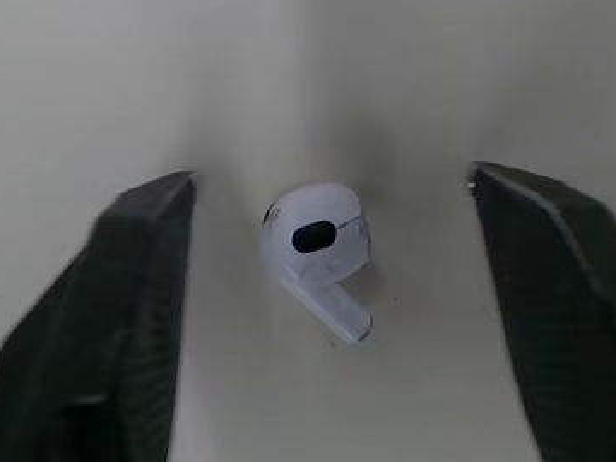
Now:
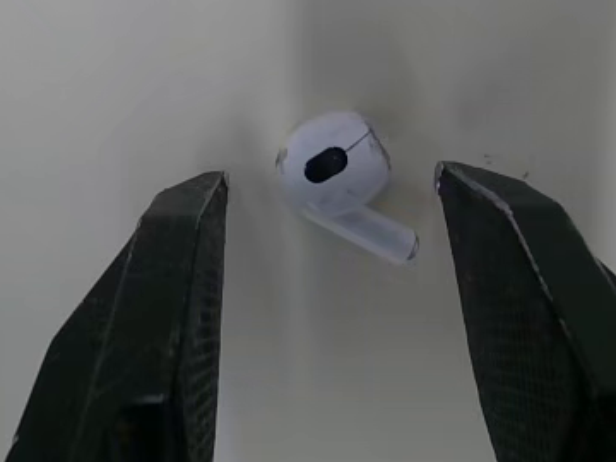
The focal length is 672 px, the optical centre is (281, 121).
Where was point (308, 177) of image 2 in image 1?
moved
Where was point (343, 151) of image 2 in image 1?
moved
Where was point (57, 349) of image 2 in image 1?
on the gripper
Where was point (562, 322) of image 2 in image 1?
on the gripper
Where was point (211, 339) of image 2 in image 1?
on the gripper
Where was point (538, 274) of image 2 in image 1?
on the gripper
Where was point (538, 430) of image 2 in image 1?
on the gripper
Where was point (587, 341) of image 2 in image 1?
on the gripper
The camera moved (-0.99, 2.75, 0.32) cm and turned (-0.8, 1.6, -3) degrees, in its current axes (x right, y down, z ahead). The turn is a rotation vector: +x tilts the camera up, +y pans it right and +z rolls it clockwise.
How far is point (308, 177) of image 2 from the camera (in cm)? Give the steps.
Same point in image 1: it moved, so can't triangulate
Depth by eye ≈ 10.1 cm
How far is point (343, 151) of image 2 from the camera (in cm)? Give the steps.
Same point in image 1: it moved, so can't triangulate
Depth by eye ≈ 10.0 cm
